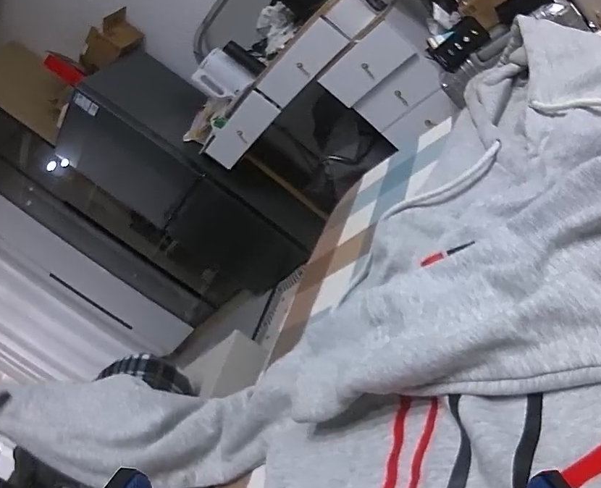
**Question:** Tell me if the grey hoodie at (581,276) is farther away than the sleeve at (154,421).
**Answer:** No

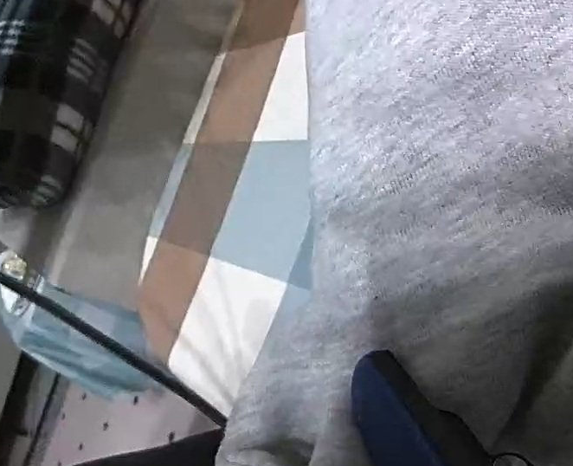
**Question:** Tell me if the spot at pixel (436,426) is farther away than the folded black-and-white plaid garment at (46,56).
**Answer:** No

